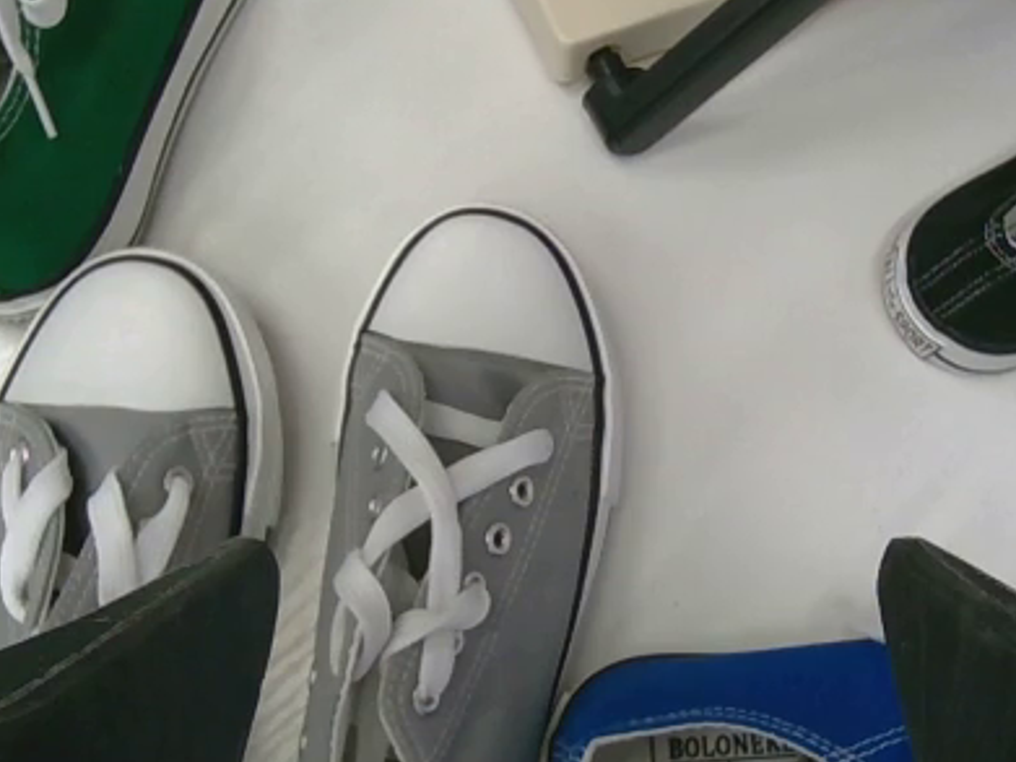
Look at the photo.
The width across the white toe cap located at (482, 282) works out to 5.7 cm.
The distance from the white toe cap located at (482, 282) to the grey shoe located at (476, 477) is 6.8 cm.
